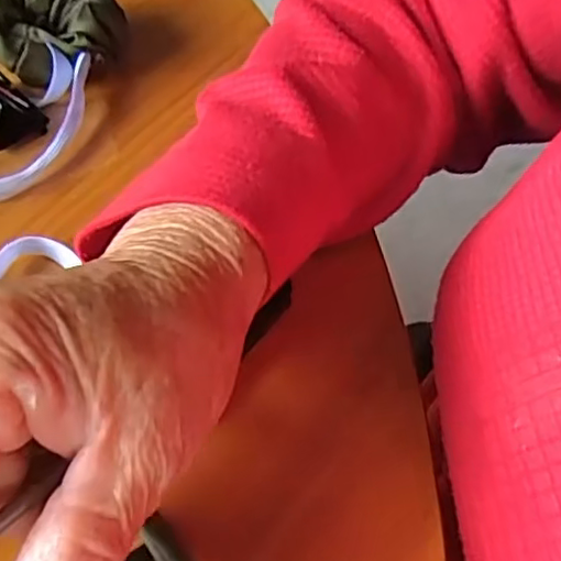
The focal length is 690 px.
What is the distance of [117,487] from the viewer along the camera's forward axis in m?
0.146

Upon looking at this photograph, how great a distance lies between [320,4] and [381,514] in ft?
0.614

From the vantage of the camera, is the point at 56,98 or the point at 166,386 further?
the point at 56,98

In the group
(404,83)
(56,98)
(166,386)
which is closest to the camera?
(166,386)

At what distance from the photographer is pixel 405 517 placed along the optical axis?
226 mm

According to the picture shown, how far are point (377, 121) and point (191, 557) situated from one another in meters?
0.165

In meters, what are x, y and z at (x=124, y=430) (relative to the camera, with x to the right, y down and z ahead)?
(-0.035, 0.033, 0.148)

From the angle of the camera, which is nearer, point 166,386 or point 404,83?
point 166,386

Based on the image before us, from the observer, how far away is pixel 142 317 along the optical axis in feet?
0.509

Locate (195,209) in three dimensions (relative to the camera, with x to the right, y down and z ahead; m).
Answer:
(-0.025, -0.020, 0.195)

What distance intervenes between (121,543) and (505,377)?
0.126 m

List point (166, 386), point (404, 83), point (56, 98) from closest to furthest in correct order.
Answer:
point (166, 386)
point (404, 83)
point (56, 98)

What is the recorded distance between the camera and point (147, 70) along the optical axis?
1.172ft

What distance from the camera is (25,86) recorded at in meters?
0.346

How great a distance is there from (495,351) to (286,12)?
0.497ft

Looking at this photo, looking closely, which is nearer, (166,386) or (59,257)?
(166,386)

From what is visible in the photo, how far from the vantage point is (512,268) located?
0.741ft

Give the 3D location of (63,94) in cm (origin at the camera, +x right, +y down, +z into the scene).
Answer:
(-11.0, -9.4, 34.0)

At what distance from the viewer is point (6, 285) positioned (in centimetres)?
14.5

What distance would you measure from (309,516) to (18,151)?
0.706 ft

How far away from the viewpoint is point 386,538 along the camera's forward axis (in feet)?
0.726

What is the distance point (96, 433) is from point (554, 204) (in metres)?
0.148

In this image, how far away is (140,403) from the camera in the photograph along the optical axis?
151mm
